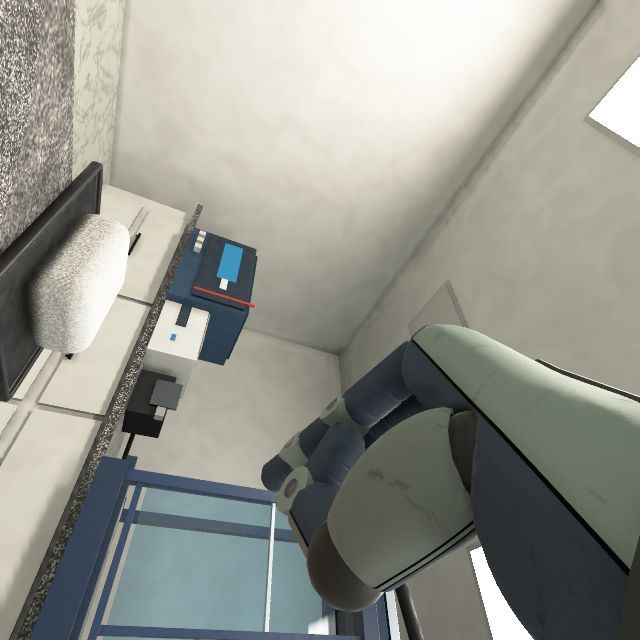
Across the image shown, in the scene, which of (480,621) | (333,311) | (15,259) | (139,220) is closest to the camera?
(15,259)

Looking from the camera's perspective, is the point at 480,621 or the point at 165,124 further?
the point at 165,124

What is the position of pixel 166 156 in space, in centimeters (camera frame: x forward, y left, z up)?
(364.5, 143.1, 152.4)

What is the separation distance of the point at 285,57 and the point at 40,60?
294.3cm

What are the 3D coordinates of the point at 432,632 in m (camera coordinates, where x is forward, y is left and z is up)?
(2.667, -0.767, -2.131)

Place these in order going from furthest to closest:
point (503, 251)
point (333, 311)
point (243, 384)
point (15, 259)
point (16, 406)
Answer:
point (333, 311)
point (243, 384)
point (503, 251)
point (16, 406)
point (15, 259)

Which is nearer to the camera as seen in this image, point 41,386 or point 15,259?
point 15,259

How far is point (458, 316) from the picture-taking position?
3363mm

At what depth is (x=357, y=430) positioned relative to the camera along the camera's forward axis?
0.12 meters

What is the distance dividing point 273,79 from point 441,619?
4.22 m

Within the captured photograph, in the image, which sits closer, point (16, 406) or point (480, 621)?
point (16, 406)

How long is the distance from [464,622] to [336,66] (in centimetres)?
409.9

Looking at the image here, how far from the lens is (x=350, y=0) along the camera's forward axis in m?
2.89

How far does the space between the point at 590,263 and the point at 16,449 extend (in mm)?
3244

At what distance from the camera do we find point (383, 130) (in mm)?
3528

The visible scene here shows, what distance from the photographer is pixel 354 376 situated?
4976 millimetres

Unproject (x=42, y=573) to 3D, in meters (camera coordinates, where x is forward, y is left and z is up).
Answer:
(1.597, 1.133, -1.035)

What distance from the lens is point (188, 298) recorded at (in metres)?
2.71

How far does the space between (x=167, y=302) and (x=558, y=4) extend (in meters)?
3.63

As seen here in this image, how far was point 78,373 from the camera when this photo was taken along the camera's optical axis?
219.2cm

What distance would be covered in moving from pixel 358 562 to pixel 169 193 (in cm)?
431.0

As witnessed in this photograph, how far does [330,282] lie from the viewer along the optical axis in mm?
4731

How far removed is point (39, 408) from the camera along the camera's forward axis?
2.01 meters
